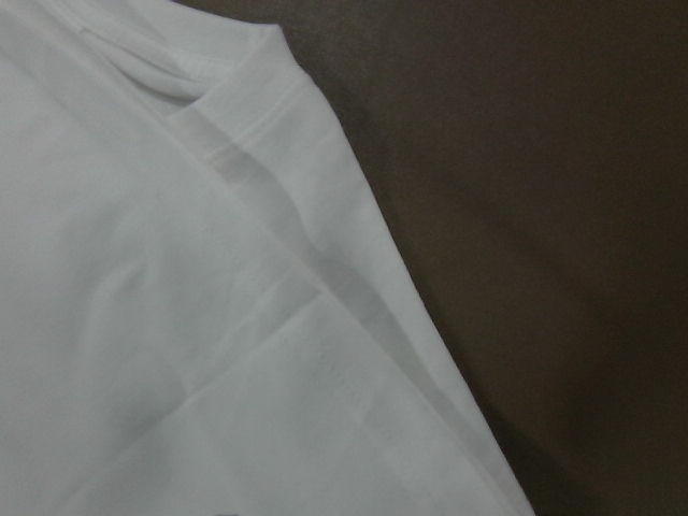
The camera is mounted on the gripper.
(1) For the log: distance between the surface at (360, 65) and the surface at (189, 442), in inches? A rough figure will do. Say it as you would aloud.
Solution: Six inches.
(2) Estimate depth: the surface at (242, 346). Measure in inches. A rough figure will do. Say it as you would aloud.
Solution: Seven inches.
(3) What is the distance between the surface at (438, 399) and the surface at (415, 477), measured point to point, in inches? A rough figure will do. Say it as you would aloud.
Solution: One inch.
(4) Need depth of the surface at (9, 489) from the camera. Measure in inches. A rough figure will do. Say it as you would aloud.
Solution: Seven inches.
